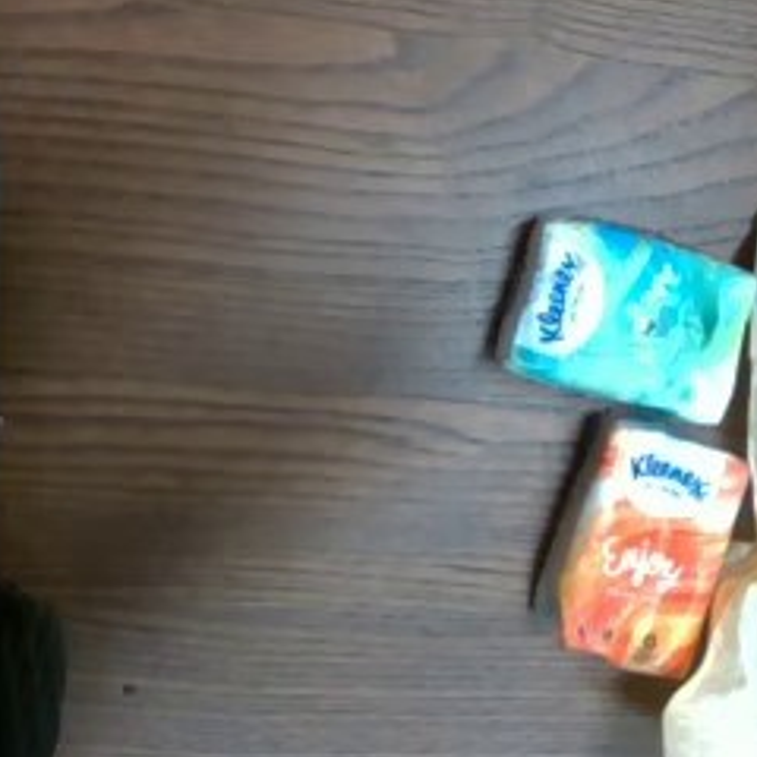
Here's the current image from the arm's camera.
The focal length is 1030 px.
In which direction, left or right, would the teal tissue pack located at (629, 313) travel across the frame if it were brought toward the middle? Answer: Left
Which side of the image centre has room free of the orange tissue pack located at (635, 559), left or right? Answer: Left
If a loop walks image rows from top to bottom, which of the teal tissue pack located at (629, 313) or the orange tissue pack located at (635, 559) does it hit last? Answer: The orange tissue pack
